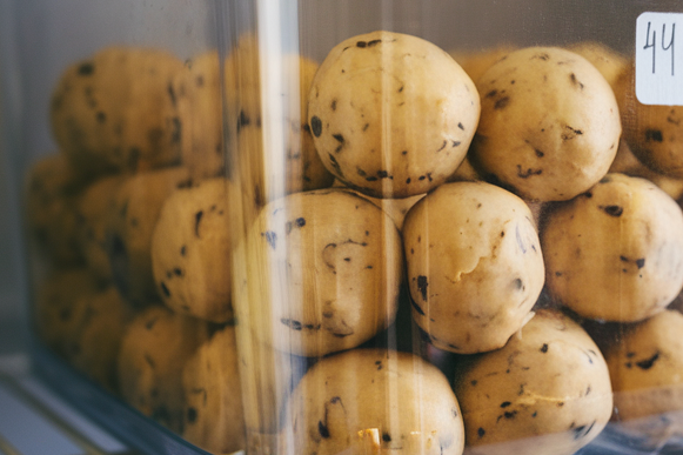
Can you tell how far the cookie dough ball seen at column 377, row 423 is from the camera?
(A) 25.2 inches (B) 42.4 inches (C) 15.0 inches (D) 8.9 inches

C

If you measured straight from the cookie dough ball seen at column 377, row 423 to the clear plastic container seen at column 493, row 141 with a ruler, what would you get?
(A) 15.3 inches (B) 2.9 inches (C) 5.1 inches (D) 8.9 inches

B

